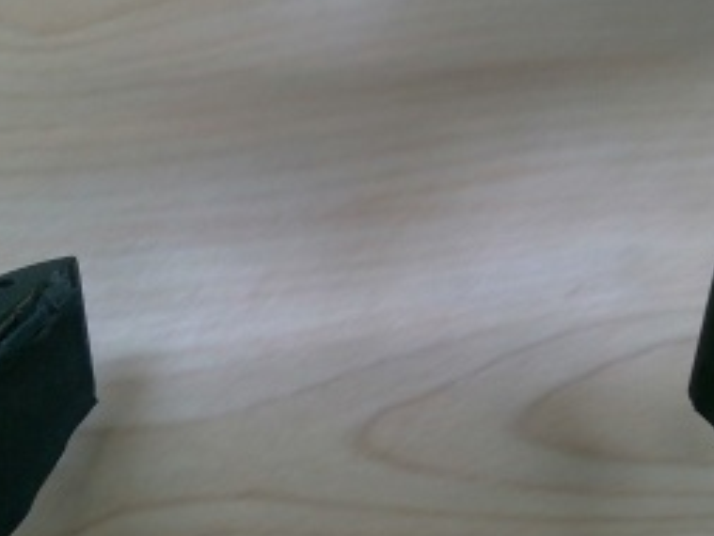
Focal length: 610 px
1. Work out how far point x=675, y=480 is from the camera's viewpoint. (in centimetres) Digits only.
10.9
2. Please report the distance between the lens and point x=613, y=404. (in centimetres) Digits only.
11.3
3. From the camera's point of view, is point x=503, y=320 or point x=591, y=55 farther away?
point x=591, y=55
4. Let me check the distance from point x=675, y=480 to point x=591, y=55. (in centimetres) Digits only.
9.3
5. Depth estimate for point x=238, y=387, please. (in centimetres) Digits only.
10.6
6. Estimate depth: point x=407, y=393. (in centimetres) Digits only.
10.9
